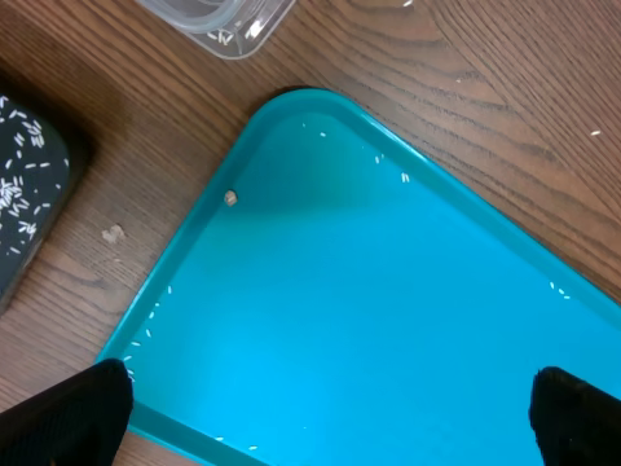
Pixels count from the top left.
[request] How far apart are the point at (383,234) and the teal tray at (409,285) in real space, point to point? Measure in millimetres. Leave out the unit.
[reply] 47
[request] How far from the camera would you say the teal tray at (409,285) is? Measure in millimetres. Leave out the unit.
[reply] 319
[request] is the camera less than 700 mm away from the point at (383,234)
[reply] yes
[request] Tell me by how much the point at (255,312) is farther from the camera than the point at (13,443). Measure in millimetres. Leave out the unit.
[reply] 259
[request] 200 mm — is the point at (617,53) closer than that to the camera?
[reply] no
